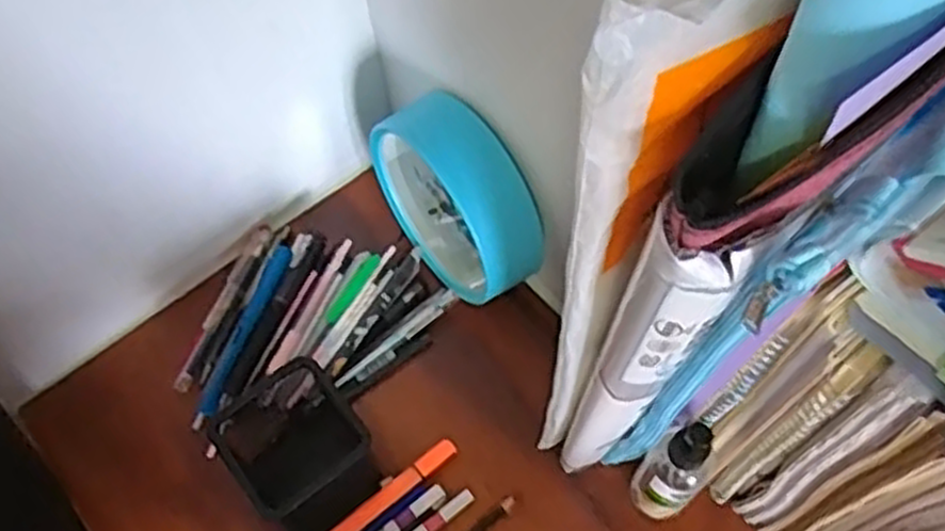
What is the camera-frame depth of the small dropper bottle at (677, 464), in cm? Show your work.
Opposite edges: (712, 431), (638, 509)
Actual size parallel to the image plane ≈ 6.6 cm
Size in pixels = √((712 − 638)² + (509 − 431)²) = 108 px
Focal length ≈ 840 px
Distance from the camera = focal length × actual size ÷ size in pixels = 840 × 6.6 ÷ 108 = 51.3 cm
